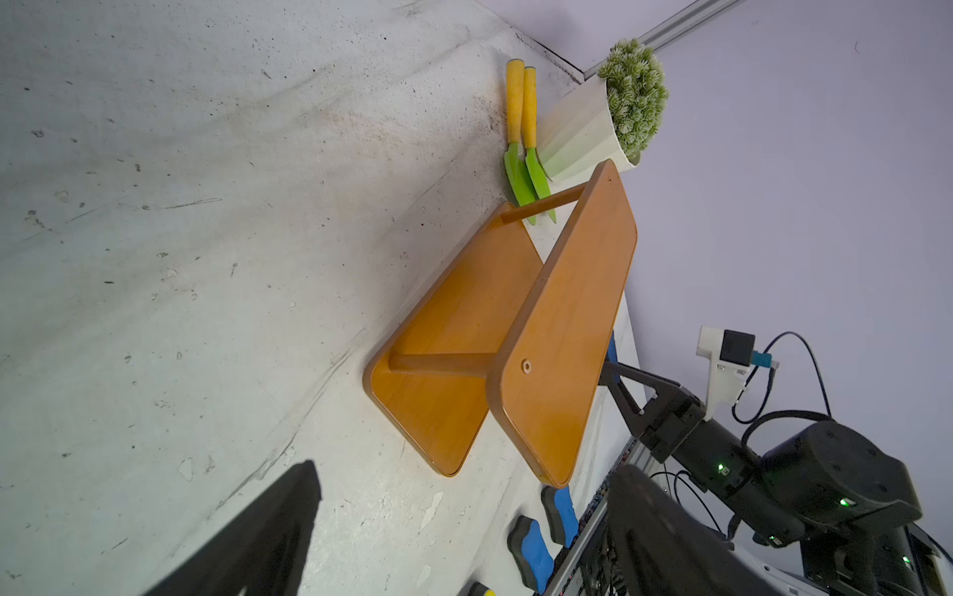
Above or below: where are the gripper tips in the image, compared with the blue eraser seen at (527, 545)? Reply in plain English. In the image, the gripper tips are above the blue eraser seen at (527, 545).
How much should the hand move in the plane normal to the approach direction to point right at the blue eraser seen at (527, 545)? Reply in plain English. Aligning the claw with the blue eraser seen at (527, 545) in the tool frame takes 65 mm to the right and 308 mm down.
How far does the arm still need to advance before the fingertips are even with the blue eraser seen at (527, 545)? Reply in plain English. Looks like 149 mm.
